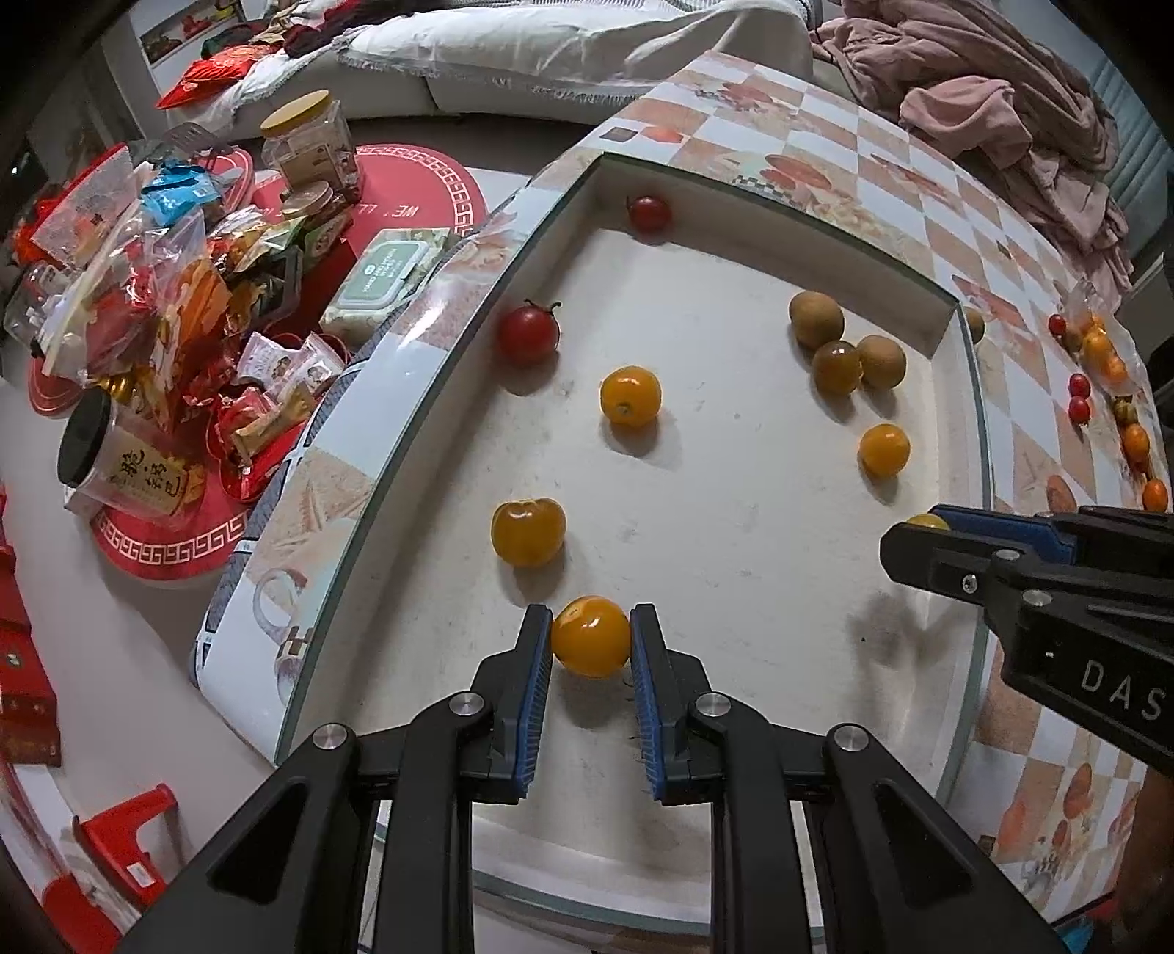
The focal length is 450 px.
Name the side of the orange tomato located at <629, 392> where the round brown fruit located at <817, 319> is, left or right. Right
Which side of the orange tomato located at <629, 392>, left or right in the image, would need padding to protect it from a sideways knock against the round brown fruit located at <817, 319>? Right
